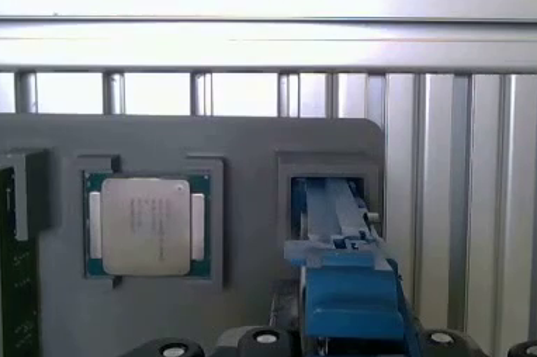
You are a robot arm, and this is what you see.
[INFO] the white-topped chip seen at (x=145, y=211) width across: 3.7 centimetres
[INFO] sensor-to-white-topped chip seen at (x=145, y=211) distance: 23.5 centimetres
